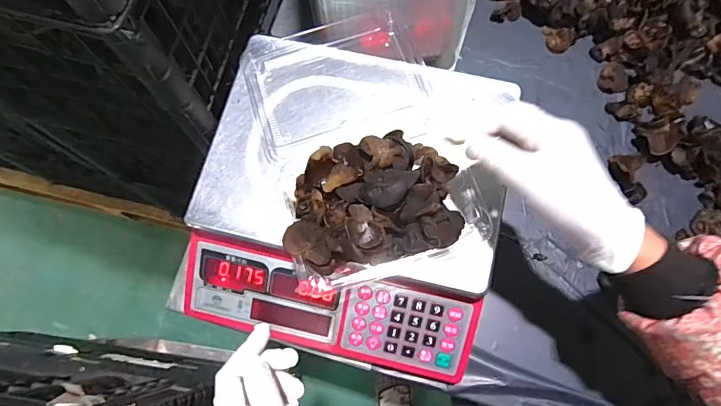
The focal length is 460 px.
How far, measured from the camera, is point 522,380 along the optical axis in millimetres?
478

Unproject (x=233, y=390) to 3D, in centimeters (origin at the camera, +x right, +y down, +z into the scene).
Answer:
(-9.1, 13.4, 32.5)

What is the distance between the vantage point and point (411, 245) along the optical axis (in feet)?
1.295

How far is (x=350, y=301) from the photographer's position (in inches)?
17.83

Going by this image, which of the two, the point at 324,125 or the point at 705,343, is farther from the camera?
the point at 324,125

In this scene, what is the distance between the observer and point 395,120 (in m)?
0.448

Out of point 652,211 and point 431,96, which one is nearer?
point 431,96

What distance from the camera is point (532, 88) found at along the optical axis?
0.582 meters

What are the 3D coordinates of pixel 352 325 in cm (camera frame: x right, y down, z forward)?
(-0.8, 12.3, 45.9)

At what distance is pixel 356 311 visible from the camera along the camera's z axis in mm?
454

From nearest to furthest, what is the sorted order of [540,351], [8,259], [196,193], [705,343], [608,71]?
1. [705,343]
2. [196,193]
3. [540,351]
4. [608,71]
5. [8,259]

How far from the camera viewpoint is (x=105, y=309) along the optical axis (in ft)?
4.348

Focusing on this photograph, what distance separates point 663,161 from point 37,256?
1550 millimetres

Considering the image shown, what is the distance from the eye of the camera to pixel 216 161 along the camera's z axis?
448mm

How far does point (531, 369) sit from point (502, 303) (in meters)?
0.073

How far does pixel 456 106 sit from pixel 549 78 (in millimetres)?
209

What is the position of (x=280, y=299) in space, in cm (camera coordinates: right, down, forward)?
(-8.2, 9.9, 46.6)

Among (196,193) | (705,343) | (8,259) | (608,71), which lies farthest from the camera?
(8,259)

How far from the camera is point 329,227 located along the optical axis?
1.311 feet

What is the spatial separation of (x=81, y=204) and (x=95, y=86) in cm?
94.2

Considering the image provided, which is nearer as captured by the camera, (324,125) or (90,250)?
(324,125)

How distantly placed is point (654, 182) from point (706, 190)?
0.185ft

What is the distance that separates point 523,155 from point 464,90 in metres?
0.164
